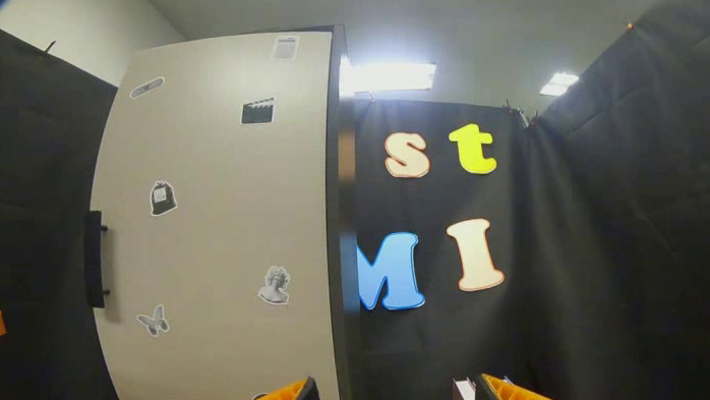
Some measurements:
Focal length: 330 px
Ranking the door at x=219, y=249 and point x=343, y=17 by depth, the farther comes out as point x=343, y=17.
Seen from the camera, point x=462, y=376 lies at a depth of 894 millimetres.
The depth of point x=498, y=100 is 2992 millimetres.
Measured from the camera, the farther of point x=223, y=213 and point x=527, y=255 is point x=527, y=255.
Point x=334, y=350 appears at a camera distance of 378 millimetres.
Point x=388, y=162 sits 1248 millimetres from the camera.
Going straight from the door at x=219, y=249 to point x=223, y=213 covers 54 millimetres.
